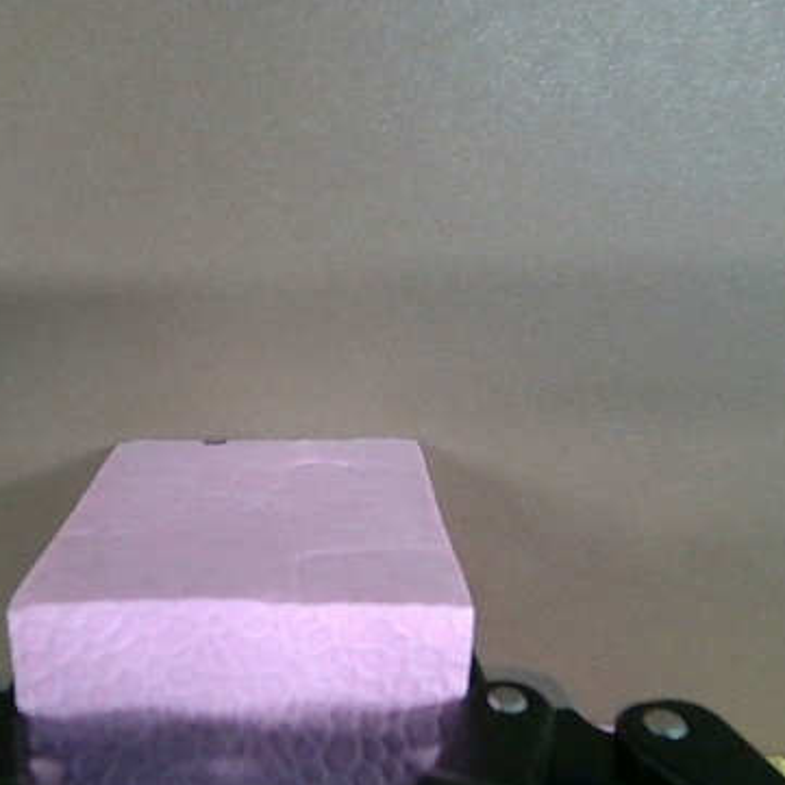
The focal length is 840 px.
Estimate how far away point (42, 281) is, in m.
0.163
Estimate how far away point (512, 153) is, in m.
0.159
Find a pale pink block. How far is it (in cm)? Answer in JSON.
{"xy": [266, 579], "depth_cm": 11.0}
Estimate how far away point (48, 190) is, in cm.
16.0
